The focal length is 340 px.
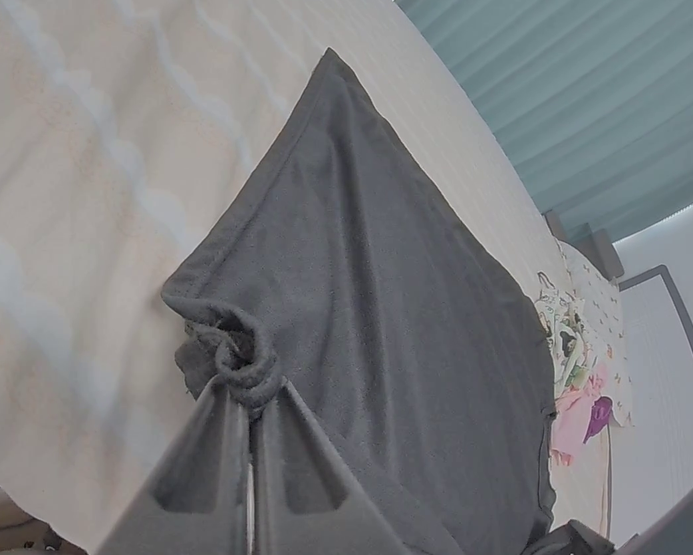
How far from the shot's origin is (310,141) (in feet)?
0.791

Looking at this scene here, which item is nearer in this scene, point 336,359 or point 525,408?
point 336,359

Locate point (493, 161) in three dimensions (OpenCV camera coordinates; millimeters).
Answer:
(429, -307, 951)

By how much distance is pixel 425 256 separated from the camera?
13.22 inches

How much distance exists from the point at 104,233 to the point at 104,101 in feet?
0.236

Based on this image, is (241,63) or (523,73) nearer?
(241,63)

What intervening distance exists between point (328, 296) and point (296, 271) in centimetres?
2.6

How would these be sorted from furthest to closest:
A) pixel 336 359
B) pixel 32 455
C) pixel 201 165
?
pixel 336 359
pixel 201 165
pixel 32 455

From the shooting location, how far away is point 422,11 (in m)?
1.260

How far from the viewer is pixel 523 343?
49.9 centimetres

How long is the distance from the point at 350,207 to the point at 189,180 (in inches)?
5.11

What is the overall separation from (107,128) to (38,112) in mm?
34

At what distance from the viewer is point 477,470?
296 mm

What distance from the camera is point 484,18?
4.030 ft

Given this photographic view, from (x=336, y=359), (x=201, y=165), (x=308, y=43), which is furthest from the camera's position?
(x=308, y=43)

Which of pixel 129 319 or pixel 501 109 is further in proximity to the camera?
pixel 501 109

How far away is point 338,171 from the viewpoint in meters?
0.259

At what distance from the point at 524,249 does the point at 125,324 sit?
865 mm

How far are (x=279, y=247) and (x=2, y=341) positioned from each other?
0.138m

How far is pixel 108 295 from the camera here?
115mm

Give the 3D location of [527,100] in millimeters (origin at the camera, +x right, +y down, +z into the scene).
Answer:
(873, -749, 1430)

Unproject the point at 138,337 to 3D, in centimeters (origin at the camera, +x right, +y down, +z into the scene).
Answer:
(-8.0, 2.7, 12.2)

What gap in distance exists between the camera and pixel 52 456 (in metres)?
0.092
